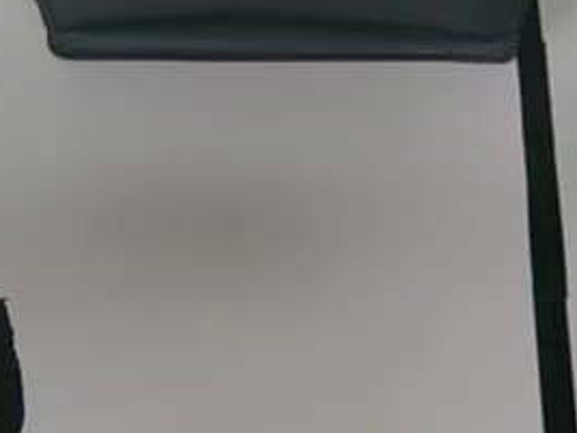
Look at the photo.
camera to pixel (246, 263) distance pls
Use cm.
47.6
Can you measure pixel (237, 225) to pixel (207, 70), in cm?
11.2
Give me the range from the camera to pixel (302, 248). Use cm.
47.8
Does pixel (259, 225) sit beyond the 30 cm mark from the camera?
yes
